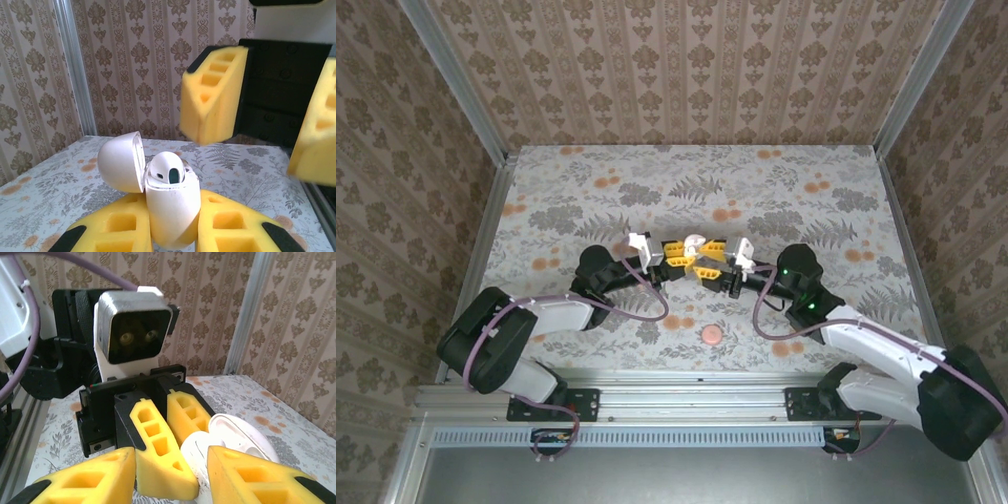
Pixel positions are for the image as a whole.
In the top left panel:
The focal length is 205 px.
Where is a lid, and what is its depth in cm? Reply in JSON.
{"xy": [119, 160], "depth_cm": 6.9}
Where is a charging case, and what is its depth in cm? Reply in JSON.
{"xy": [173, 207], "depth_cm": 6.7}
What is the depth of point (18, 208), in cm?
43.3
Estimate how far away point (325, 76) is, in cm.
8.8
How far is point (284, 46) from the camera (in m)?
0.122
